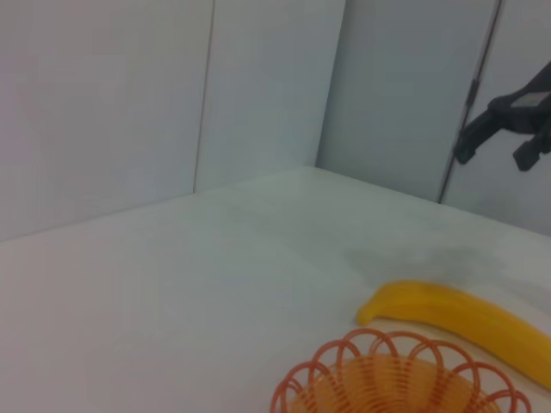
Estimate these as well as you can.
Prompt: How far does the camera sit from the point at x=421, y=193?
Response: 996mm

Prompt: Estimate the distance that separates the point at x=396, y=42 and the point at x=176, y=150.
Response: 504mm

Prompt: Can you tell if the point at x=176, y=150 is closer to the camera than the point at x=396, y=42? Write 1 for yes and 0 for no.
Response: 1

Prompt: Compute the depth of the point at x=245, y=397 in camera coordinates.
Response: 358mm

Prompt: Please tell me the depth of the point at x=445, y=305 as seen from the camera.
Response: 495mm

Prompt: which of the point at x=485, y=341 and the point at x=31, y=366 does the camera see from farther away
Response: the point at x=485, y=341

